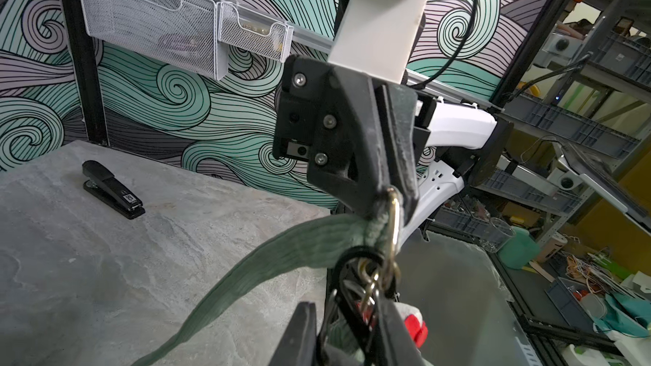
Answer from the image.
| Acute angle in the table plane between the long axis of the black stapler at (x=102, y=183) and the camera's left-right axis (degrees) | 26 |
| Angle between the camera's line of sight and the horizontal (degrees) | 32 |
